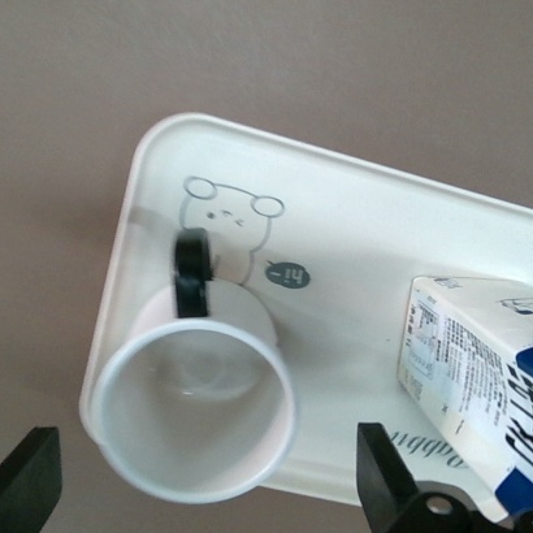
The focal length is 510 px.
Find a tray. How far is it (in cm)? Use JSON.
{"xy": [326, 233], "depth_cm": 30.3}
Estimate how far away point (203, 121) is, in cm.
28.4
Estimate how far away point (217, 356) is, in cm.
31.4
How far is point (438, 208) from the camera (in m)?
0.30
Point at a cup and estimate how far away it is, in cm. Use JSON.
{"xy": [196, 403], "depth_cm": 31.3}
